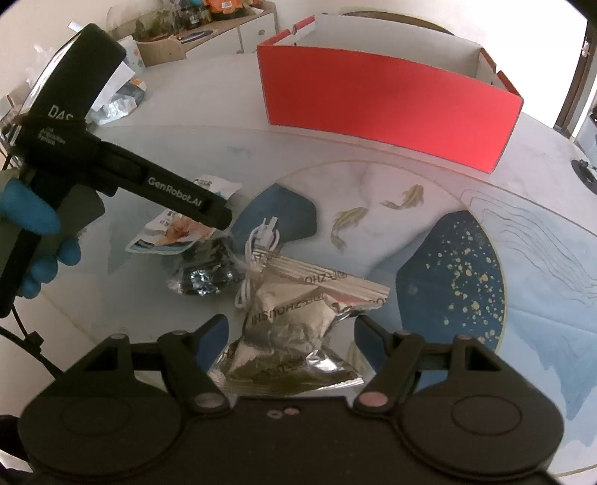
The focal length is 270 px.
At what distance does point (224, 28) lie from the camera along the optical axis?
667 millimetres

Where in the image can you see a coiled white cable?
[261,246]

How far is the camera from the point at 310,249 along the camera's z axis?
223 mm

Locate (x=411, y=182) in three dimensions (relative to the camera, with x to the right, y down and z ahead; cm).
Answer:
(12.0, -7.3, 25.4)

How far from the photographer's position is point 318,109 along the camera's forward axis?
28.0 cm

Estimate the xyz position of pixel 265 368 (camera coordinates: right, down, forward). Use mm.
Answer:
(-13, 54, 124)

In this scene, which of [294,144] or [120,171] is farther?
[294,144]

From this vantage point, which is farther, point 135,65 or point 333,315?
point 135,65

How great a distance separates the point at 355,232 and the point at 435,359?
0.517 feet

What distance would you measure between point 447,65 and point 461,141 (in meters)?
0.206

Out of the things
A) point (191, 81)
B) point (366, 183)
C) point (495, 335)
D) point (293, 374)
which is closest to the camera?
point (293, 374)

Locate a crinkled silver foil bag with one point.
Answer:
(295,328)

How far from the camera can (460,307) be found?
7.26 inches

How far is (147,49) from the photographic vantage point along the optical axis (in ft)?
1.772

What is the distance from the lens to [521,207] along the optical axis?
0.749 feet

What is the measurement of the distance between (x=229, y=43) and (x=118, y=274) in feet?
2.795

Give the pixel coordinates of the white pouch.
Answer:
(175, 231)

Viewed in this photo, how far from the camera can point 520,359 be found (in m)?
0.154

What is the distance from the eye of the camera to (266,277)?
142mm

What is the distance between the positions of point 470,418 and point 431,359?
0.038 m

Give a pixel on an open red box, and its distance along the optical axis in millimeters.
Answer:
(388, 108), 245 millimeters
